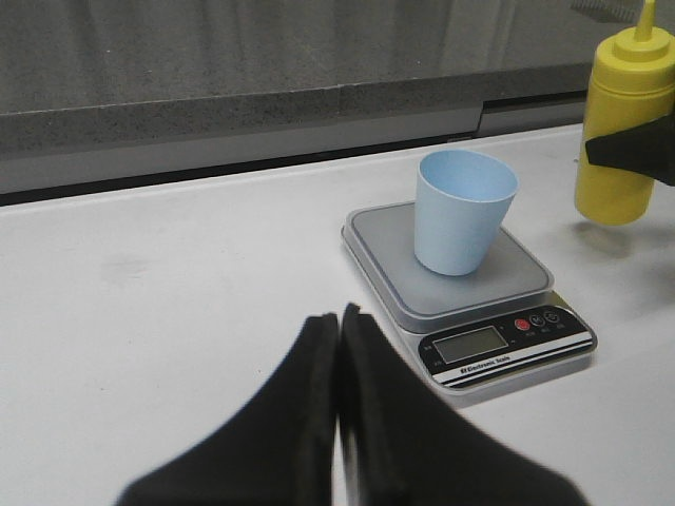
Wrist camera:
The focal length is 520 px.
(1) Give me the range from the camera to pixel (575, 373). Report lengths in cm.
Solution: 39.5 cm
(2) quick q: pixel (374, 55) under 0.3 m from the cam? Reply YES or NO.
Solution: NO
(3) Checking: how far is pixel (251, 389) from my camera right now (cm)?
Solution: 36.6 cm
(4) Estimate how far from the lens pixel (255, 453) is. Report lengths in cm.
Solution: 6.5 cm
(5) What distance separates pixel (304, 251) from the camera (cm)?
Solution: 49.3 cm
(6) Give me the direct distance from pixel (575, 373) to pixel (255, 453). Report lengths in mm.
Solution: 390 mm
